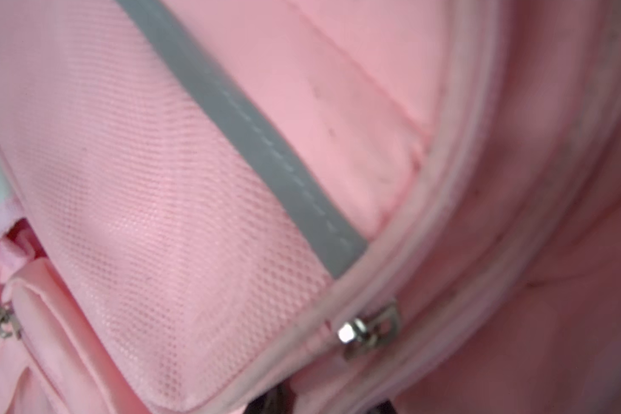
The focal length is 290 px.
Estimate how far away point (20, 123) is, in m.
0.108
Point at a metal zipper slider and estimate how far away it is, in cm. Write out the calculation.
Position in the image: (4, 313)
Edges: (5, 305), (9, 337)
Apparent size = √((9 - 5)² + (337 - 305)²) = 32 px
Real size ≈ 1.6 cm
Depth = focal length · real size / apparent size = 290 · 1.6 / 32 = 14.5 cm
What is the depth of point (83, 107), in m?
0.092
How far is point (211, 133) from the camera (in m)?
0.068
